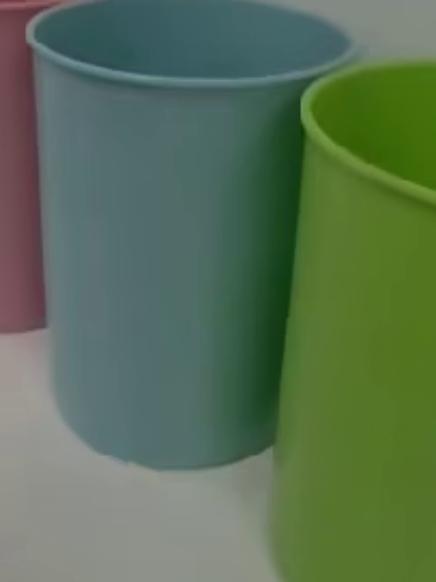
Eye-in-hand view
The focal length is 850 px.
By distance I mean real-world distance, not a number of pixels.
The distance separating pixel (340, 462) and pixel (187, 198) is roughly 12.7 cm.
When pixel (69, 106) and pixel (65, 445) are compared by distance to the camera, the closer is pixel (69, 106).
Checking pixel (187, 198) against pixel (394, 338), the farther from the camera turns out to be pixel (187, 198).
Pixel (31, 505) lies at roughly 43.9 cm from the camera.
